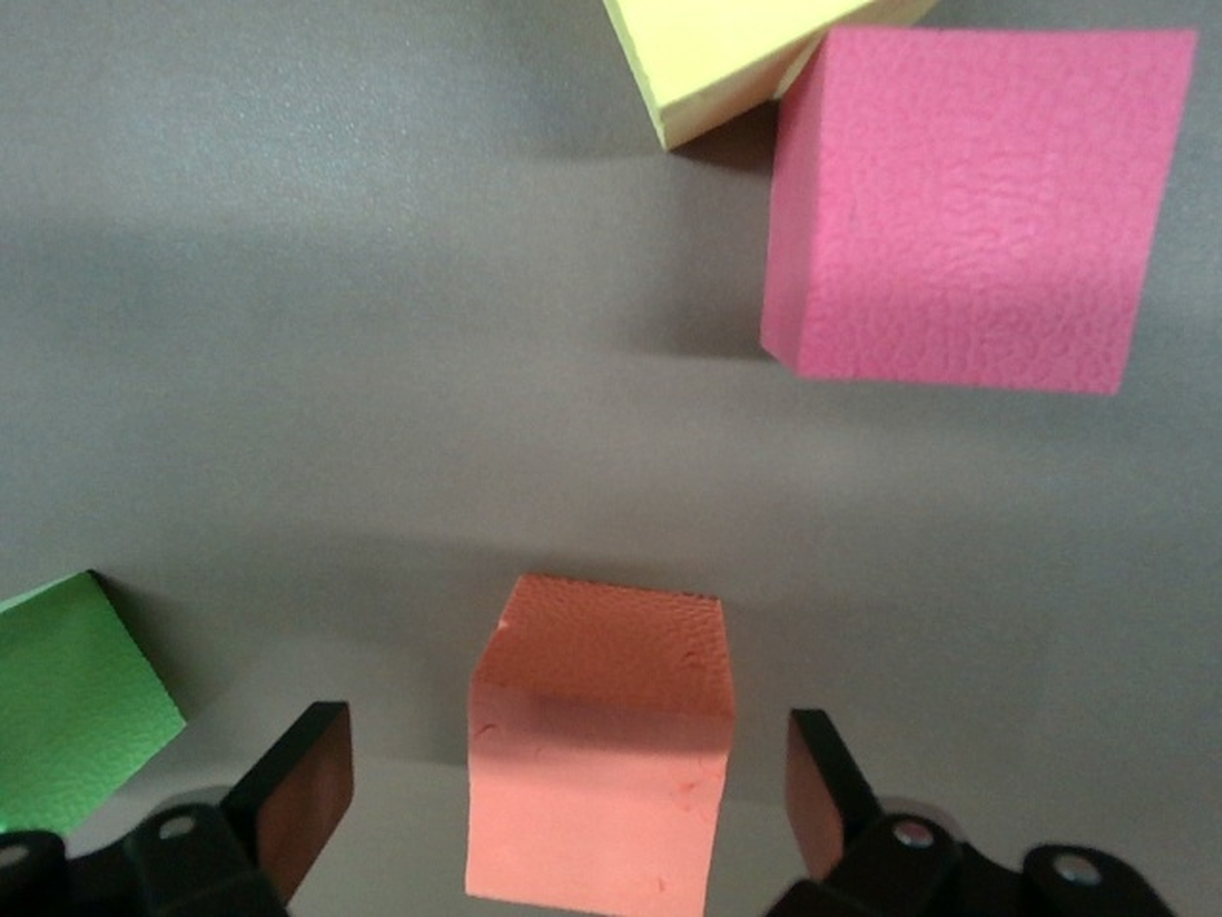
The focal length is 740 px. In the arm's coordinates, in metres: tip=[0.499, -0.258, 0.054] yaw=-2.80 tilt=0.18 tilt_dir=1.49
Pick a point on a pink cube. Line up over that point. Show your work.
Pink cube: pixel (600, 725)
Where the gripper would land: (571, 742)
Error right in the image ≈ 0.007 m
Error up in the image ≈ 0.005 m
Image right, in the arm's axes = (cos(yaw), sin(yaw)) = (cos(-2.80), sin(-2.80)) = (-0.942, -0.335)
Image up, in the arm's axes = (-sin(yaw), cos(yaw)) = (0.335, -0.942)
Move = error right · image right + error up · image up = 0.007 · (-0.942, -0.335) + 0.005 · (0.335, -0.942) = (-0.005, -0.007) m
New position = tip + move = (0.499, -0.258) + (-0.005, -0.007) = (0.494, -0.265) m
Distance to move = √((-0.005)² + (-0.007)²) = 0.009 m
Already lined up (within 0.02 m)? 0.009 < 0.02, so yes
